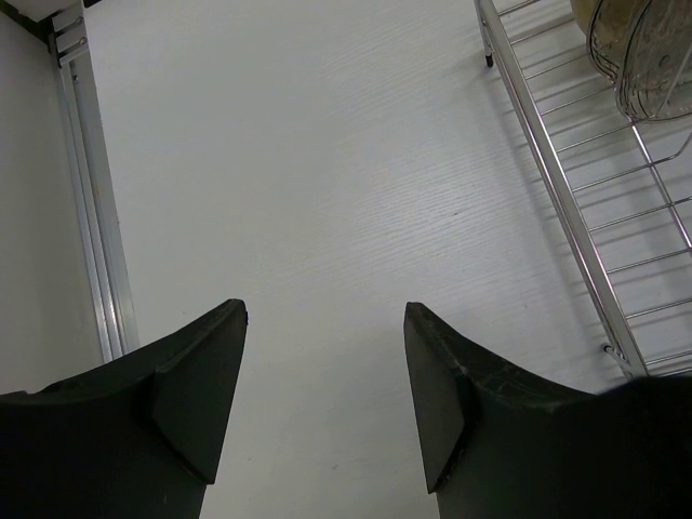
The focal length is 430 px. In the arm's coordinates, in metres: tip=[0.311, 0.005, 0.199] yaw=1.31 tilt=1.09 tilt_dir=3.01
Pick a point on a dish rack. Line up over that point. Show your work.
Dish rack: pixel (616, 173)
Where the gripper would land: (391, 329)
Error right in the image ≈ 0.167 m
Error up in the image ≈ 0.111 m
Image right, in the arm's axes = (cos(yaw), sin(yaw)) = (cos(1.31), sin(1.31)) = (0.258, 0.966)
Image up, in the arm's axes = (-sin(yaw), cos(yaw)) = (-0.966, 0.258)
Move = error right × image right + error up × image up = 0.167 × (0.258, 0.966) + 0.111 × (-0.966, 0.258) = (-0.064, 0.190) m
Goal = tip + move = (0.311, 0.005) + (-0.064, 0.190) = (0.247, 0.195) m
Distance to move = √((-0.064)² + 0.190²) = 0.200 m
Lined up to begin with (within 0.02 m)? 0.200 ≥ 0.02, so no
